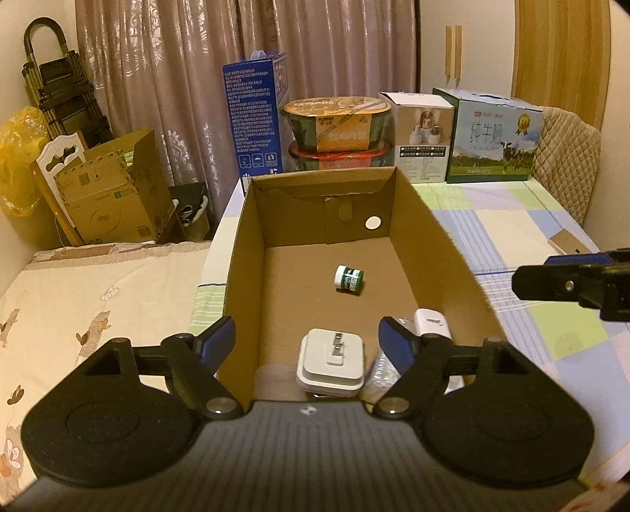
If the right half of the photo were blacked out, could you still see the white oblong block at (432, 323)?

No.

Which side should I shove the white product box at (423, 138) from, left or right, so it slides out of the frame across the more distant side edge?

Right.

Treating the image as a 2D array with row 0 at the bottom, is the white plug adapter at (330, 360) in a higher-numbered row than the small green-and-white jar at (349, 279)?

No.

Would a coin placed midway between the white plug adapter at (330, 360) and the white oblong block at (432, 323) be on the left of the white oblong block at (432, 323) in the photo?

Yes.

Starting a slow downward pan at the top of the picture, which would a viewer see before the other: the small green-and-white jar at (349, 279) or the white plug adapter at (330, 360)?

The small green-and-white jar.

